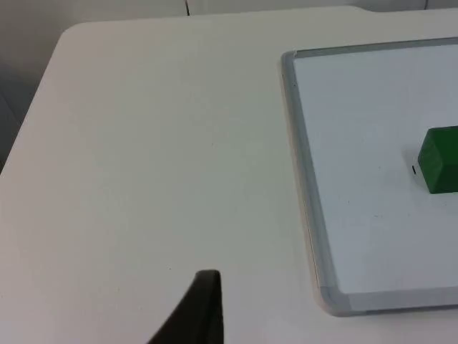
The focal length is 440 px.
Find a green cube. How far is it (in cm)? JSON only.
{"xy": [438, 158], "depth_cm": 43.1}
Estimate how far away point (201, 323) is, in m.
0.089
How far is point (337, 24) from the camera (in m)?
0.681
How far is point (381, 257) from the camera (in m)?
0.419
